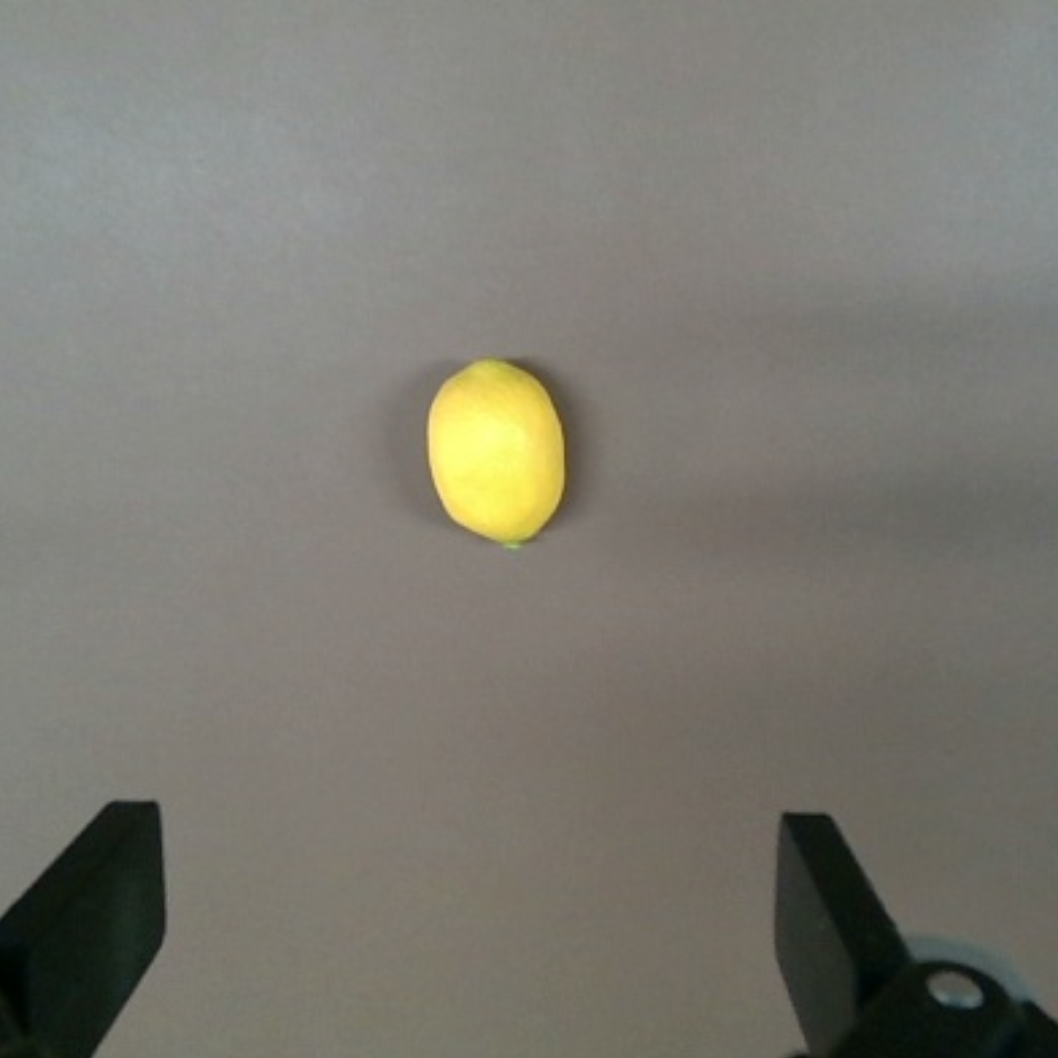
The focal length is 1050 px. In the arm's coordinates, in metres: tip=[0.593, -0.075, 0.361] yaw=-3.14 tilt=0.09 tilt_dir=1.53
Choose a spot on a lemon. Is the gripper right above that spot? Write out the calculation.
Lemon: at (495, 435)
Where the gripper would land: (517, 486)
Offset right in the picture ≈ -0.009 m
Offset up in the picture ≈ 0.023 m
Picture right, in the arm's axes = (cos(yaw), sin(yaw)) = (cos(-3.14), sin(-3.14)) = (-1.000, -0.002)
Picture up, in the arm's axes = (-sin(yaw), cos(yaw)) = (0.002, -1.000)
Move = offset right · picture right + offset up · picture up = -0.009 · (-1.000, -0.002) + 0.023 · (0.002, -1.000) = (0.009, -0.023) m
New position = tip + move = (0.593, -0.075) + (0.009, -0.023) = (0.602, -0.098) m
Length of the move = √(0.009² + (-0.023)²) = 0.025 m
Lined up (within 0.02 m)? 0.025 ≥ 0.02, so no
